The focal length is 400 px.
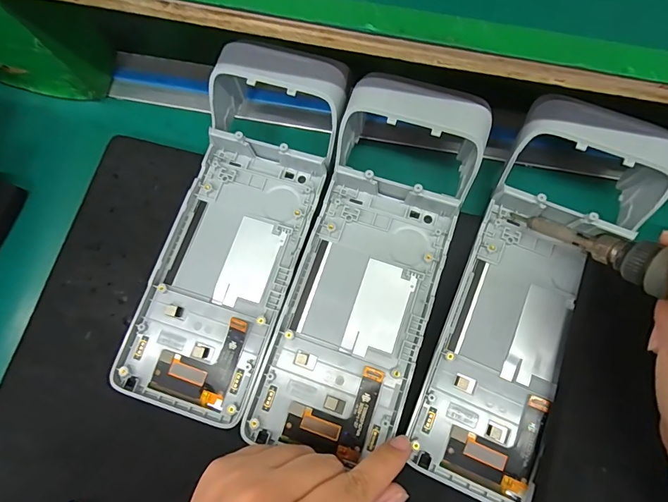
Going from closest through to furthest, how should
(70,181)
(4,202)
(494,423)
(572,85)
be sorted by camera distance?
(572,85), (494,423), (4,202), (70,181)

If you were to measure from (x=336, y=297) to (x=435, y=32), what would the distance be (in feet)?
0.470

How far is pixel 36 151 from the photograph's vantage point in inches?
11.02

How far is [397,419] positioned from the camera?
213 millimetres

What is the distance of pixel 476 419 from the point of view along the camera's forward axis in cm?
21.5

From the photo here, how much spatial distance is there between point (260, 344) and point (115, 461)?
0.098 metres

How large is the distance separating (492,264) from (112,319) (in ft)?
0.755

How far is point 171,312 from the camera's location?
0.763ft

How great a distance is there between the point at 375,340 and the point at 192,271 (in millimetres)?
118

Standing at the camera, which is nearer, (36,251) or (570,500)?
(570,500)

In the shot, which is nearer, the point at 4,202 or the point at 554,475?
the point at 554,475

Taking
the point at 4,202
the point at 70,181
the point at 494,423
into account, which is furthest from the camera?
the point at 70,181

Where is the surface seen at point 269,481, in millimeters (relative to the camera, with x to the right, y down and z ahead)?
(-27, 97, 168)

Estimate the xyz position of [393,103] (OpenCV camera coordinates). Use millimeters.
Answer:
(32, -80, 216)

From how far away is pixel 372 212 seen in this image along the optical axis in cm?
24.7

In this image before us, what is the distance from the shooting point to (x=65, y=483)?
0.699 ft

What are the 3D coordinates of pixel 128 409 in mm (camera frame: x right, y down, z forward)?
(-114, 88, 222)

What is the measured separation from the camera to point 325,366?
0.225 m

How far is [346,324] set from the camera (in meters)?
0.230

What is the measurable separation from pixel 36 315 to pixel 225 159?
14.8cm

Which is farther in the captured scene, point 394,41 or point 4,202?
point 4,202

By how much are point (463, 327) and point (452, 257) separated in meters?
0.041

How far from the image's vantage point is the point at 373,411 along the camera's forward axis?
21.6cm
